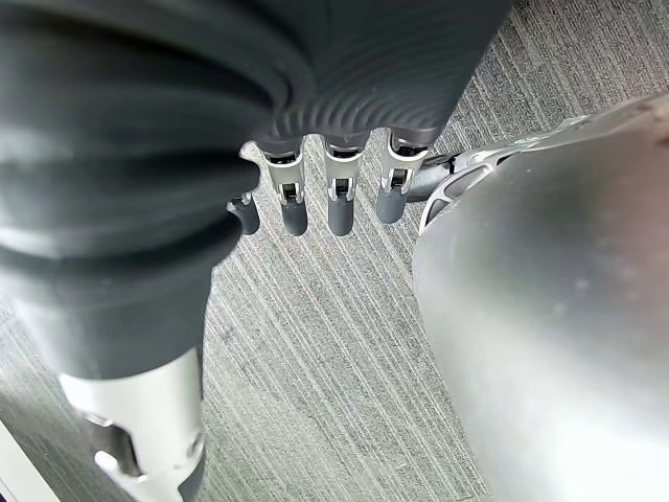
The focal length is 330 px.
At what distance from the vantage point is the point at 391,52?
0.07 m

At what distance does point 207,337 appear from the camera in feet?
2.72

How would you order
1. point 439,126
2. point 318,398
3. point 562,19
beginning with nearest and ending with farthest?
point 439,126
point 562,19
point 318,398

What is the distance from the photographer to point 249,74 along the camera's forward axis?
54 millimetres

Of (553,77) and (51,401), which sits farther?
(51,401)

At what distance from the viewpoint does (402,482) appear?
2.538ft

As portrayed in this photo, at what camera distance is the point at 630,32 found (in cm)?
48.9

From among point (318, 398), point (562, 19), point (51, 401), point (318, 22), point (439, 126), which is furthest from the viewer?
point (51, 401)

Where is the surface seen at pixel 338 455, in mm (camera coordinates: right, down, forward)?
(43, 460, 804)

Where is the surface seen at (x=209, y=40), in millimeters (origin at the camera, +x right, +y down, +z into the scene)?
(-15, -30, 44)

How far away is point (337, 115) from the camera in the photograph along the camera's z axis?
0.279ft

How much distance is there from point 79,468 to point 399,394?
1.15 meters

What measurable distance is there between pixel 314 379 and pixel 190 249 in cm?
76.2

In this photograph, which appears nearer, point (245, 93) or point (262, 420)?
point (245, 93)

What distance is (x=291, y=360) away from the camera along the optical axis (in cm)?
78.0

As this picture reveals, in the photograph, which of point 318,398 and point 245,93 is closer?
point 245,93

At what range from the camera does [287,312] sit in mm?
753

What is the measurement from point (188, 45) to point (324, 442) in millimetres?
892

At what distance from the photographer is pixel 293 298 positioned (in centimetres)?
74.1

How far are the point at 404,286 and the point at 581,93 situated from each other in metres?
0.43

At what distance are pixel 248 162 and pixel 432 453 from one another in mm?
841

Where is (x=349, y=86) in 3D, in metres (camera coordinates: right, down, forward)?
(0.006, -0.040, 0.072)

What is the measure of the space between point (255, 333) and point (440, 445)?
0.49 m
